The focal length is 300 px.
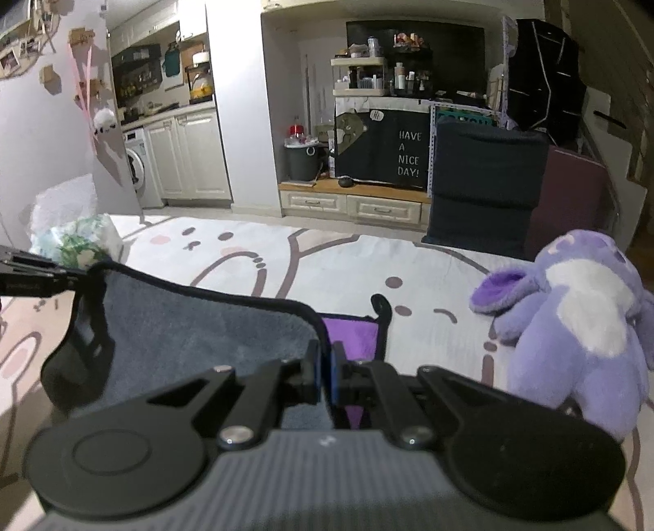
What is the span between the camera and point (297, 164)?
6.689 ft

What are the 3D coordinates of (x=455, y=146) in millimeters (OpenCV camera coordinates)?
(391, -397, 805)

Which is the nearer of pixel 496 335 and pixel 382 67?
pixel 496 335

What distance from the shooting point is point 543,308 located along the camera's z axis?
217 mm

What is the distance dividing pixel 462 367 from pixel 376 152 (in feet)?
5.994

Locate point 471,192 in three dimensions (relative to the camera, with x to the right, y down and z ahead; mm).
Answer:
(467, -274, 877)

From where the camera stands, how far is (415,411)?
0.064 m

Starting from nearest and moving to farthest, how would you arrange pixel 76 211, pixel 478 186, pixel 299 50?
pixel 76 211 < pixel 478 186 < pixel 299 50

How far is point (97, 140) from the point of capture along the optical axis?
2.628 ft

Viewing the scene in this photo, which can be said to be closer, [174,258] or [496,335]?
[496,335]

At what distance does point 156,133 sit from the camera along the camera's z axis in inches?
84.83

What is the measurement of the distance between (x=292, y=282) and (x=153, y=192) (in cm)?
291.1

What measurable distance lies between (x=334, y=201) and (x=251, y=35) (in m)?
1.308

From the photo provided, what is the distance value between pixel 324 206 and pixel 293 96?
2.948 feet

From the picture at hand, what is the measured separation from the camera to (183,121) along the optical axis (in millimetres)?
2020

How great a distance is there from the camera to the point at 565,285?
220mm

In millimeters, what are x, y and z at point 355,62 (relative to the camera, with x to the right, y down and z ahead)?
(173, -1315, 1520)

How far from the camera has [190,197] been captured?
8.203 ft

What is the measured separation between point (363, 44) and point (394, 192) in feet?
3.659

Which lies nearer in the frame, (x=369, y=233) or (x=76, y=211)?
(x=76, y=211)

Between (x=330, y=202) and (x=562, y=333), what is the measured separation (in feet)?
6.416

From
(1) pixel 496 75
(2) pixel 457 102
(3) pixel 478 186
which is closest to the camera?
(3) pixel 478 186

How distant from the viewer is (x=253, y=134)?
1920mm
